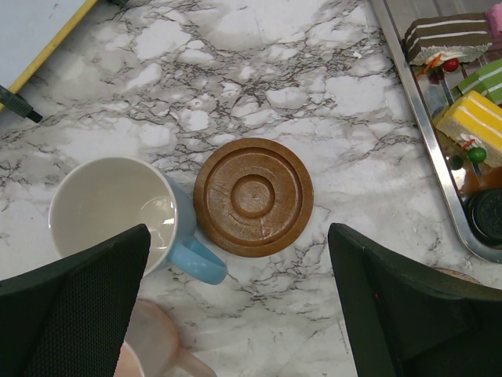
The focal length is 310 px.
Is the tray at (429, 98) closer to the image's left edge than to its right edge?
=> no
To move the blue cup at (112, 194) to the centre of the picture, should it be slid left or right?
=> right
